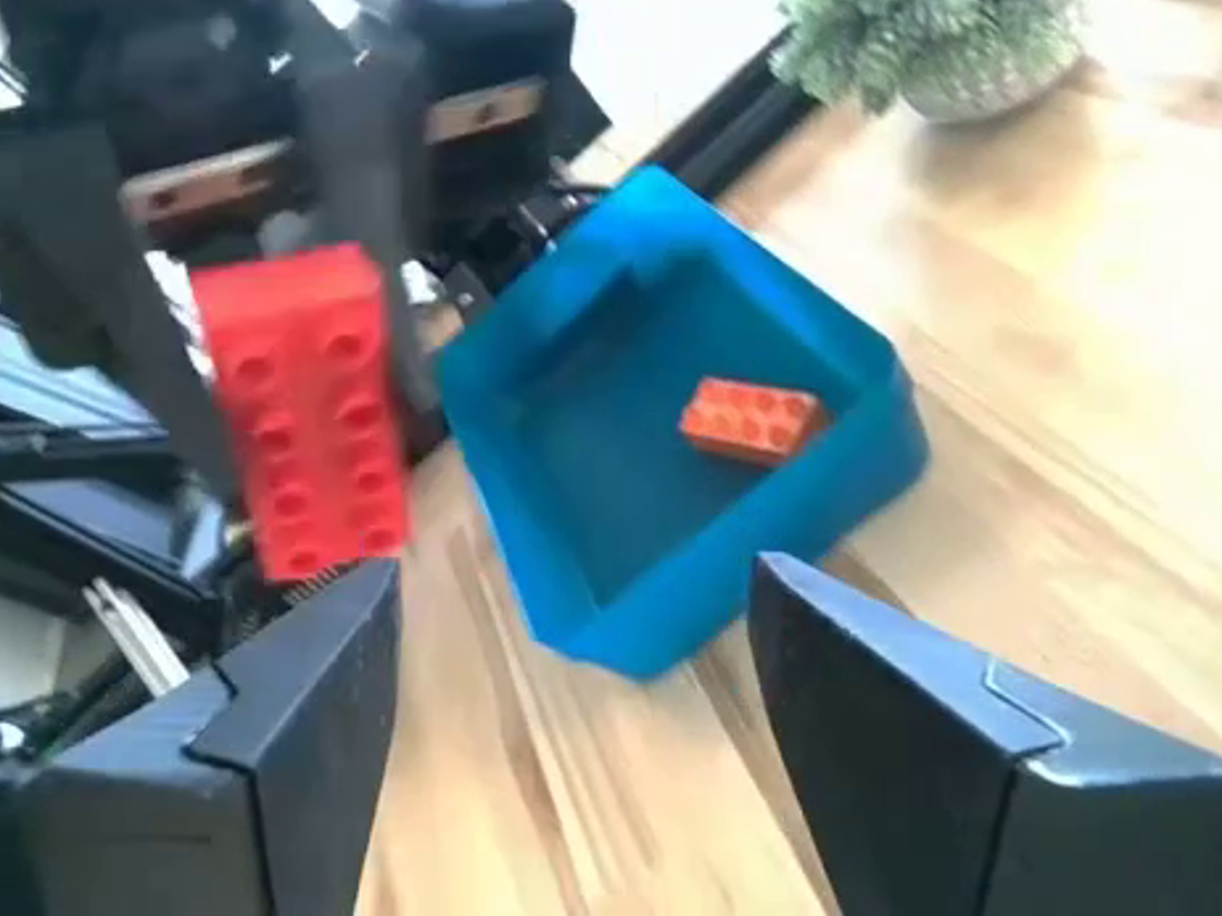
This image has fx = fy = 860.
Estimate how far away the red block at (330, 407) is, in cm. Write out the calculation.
Real span ~ 3.0 cm
Opposite edges: (234, 427), (389, 396)
Span in pixels = sqrt((389 - 234)**2 + (427 - 396)**2) = 158 px
Distance from the camera = focal length * real span / span in pixels = 860 * 3.0 / 158 = 16.3 cm
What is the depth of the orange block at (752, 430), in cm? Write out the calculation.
Real span ~ 3.6 cm
Opposite edges: (748, 459), (759, 386)
Span in pixels = sqrt((759 - 748)**2 + (459 - 386)**2) = 74 px
Distance from the camera = focal length * real span / span in pixels = 860 * 3.6 / 74 = 41.8 cm
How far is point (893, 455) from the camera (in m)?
0.340
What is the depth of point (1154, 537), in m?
0.291
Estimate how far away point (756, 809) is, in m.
0.329
